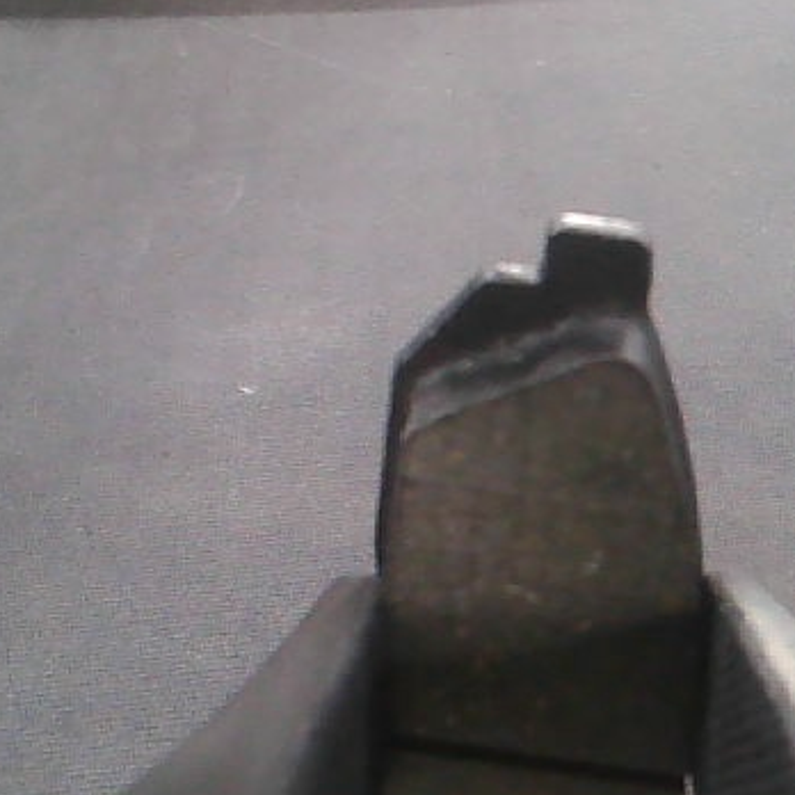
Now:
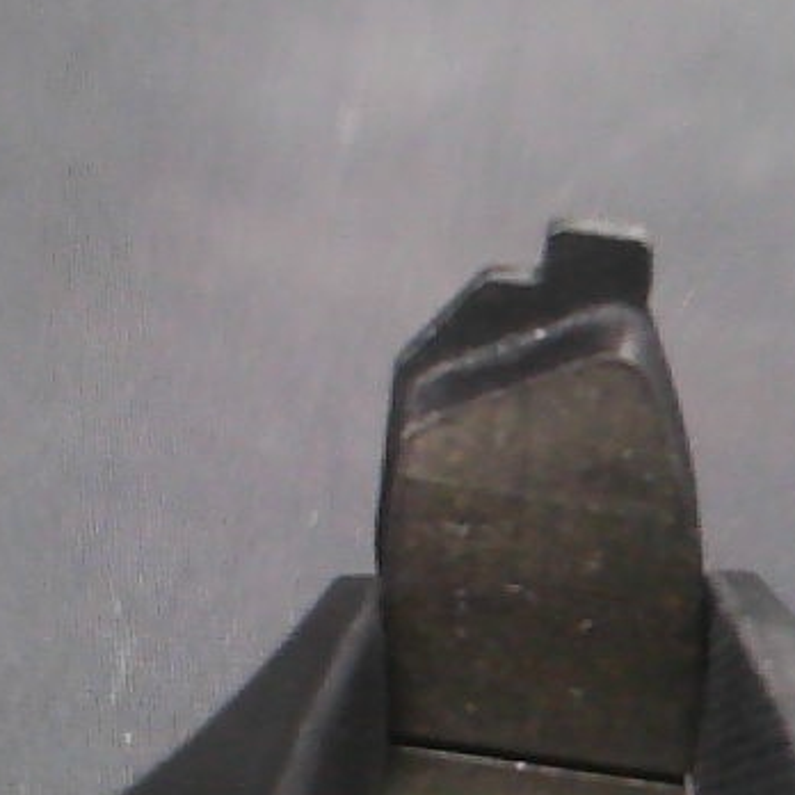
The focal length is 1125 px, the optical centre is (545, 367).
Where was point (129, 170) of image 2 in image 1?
[56, 457]
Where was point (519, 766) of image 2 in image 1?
moved
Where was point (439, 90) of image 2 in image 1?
[322, 349]
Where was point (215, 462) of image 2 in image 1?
[155, 683]
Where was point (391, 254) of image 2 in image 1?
[296, 484]
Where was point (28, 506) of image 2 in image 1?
out of view
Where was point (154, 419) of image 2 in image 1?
[96, 656]
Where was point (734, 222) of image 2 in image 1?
hidden
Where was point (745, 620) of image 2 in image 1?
on the gripper
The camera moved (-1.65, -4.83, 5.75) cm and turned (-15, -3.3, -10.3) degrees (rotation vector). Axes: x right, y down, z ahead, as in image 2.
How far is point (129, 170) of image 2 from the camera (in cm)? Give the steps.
Same point in image 1: (56, 457)
Lens distortion: small
With the camera's turn undone = (56, 457) rotated by (15, 3.3, 10.3) degrees = (139, 79)
Parallax in y = 79 - 170 = -91 px
Pixels from centre = 79 - 367 = -288 px
Depth = (focal length * move down - pixels from centre * move ahead) / parallax = (1125 * (-4.83) - (-288) * 5.75) / (-91) = (-5433.75 - (-1656)) / (-91) = -3777.75 / (-91) = 41.5 cm
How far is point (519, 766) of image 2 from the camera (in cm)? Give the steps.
Same point in image 1: it moved, so can't triangulate
Estimated depth: about 12.1 cm
